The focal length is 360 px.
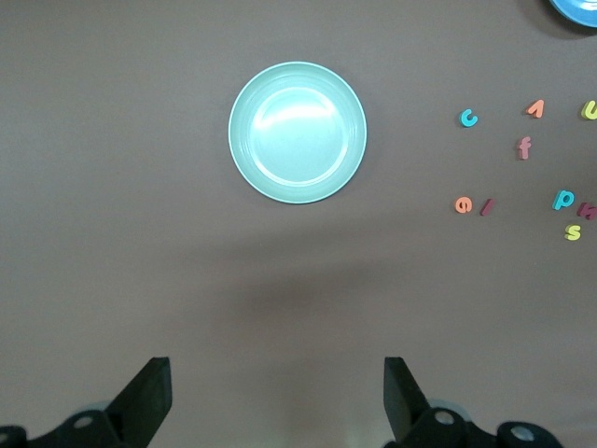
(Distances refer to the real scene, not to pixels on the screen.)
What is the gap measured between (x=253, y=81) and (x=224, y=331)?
0.392 metres

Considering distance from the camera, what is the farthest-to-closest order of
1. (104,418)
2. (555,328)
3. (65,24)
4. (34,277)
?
(555,328)
(34,277)
(65,24)
(104,418)

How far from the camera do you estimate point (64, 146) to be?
0.533 metres

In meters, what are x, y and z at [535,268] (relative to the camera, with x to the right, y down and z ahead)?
(0.385, 0.066, 0.588)

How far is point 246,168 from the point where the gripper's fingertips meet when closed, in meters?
0.402

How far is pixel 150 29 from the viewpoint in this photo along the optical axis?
50.5 cm

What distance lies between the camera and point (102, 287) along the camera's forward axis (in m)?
0.577

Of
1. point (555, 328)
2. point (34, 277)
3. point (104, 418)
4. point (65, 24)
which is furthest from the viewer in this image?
point (555, 328)

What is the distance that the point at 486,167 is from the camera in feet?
1.820

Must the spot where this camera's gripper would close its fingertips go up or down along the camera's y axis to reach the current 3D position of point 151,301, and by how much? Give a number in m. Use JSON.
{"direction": "down", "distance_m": 0.058}

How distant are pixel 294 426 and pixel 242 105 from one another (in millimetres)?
544

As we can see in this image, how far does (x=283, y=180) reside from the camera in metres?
0.545

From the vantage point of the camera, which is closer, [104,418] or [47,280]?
[104,418]

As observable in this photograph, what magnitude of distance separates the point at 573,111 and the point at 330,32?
0.384m

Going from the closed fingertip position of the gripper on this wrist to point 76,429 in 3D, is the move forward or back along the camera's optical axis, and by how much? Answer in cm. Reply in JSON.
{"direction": "back", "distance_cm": 6.5}

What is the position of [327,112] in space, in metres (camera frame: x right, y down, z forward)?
(0.039, -0.169, 0.528)

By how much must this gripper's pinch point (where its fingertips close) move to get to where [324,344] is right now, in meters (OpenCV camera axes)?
(0.048, 0.133, 0.441)

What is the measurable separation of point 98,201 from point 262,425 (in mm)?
466

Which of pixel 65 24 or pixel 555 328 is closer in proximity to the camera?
pixel 65 24

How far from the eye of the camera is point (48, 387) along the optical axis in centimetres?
61.0

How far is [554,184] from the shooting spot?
562 millimetres

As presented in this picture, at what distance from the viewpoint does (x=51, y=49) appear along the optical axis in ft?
1.665

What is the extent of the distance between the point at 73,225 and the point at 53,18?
294 millimetres

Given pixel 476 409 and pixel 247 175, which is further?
pixel 476 409

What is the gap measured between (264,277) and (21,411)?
19.04 inches

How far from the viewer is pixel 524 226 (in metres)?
0.574

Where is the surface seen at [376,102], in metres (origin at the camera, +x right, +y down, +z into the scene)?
(0.111, -0.186, 0.532)
